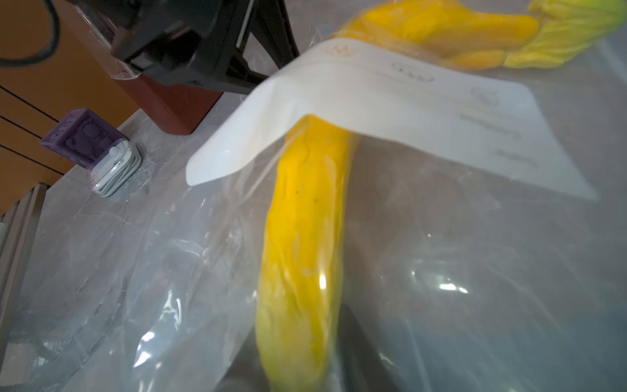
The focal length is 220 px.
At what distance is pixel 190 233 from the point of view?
17.6 cm

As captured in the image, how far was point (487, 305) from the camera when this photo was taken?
0.292ft

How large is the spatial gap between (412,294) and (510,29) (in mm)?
143

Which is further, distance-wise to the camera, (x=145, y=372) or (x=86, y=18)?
(x=86, y=18)

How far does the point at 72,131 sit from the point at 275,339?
13.84 inches

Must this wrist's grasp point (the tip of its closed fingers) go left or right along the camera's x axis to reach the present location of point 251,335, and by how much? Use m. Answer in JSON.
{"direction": "left", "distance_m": 0.020}

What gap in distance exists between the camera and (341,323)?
0.281 ft

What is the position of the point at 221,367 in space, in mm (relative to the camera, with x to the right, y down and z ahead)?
(-45, 88, 118)

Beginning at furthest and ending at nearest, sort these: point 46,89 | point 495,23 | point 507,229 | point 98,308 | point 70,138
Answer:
point 46,89, point 70,138, point 98,308, point 495,23, point 507,229

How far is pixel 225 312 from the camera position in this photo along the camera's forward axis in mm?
132

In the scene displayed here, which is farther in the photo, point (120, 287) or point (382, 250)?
point (120, 287)

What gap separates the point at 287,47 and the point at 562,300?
0.177m

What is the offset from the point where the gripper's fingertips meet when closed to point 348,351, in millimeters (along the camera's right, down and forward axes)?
(13, -1, -22)

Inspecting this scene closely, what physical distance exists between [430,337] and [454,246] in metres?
0.039

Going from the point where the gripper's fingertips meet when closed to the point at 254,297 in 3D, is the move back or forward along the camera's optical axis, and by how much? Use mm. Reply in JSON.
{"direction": "forward", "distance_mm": 35}

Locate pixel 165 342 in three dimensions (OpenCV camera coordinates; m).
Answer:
(-0.089, 0.089, 0.138)

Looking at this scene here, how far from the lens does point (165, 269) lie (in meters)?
0.168

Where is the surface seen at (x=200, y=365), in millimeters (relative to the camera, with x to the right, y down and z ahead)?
(-59, 91, 123)

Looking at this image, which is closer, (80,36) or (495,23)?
(495,23)

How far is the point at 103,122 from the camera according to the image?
28.8 centimetres

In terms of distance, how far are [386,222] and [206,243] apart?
12.8 centimetres

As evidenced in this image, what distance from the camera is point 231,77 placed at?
110 millimetres

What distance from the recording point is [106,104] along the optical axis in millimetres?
364

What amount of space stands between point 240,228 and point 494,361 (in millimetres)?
144

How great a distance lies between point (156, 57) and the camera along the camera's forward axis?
4.16 inches

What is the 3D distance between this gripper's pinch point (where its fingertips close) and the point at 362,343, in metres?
0.030

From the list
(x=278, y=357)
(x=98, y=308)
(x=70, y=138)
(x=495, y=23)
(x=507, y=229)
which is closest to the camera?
(x=278, y=357)
